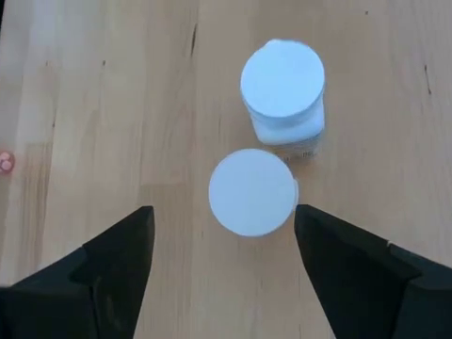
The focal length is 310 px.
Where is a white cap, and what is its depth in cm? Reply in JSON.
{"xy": [253, 187], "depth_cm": 15.5}
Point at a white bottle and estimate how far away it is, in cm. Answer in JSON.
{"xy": [282, 80], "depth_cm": 14.1}
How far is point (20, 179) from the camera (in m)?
0.291
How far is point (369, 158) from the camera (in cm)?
20.0
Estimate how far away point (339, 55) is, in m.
0.217
